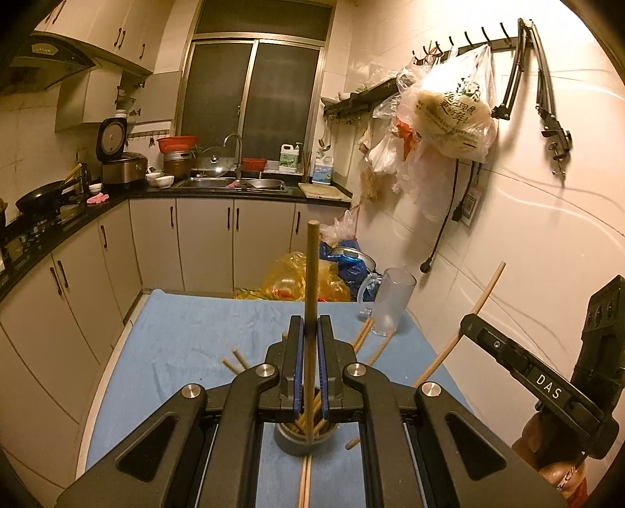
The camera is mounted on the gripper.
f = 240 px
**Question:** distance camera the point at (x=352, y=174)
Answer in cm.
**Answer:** 142.5

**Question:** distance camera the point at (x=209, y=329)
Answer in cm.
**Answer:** 47.4

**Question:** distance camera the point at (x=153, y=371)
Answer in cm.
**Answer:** 34.0

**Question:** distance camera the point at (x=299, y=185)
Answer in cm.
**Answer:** 159.0

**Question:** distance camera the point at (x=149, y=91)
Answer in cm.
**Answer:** 121.2

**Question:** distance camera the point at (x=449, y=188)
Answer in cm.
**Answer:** 60.5

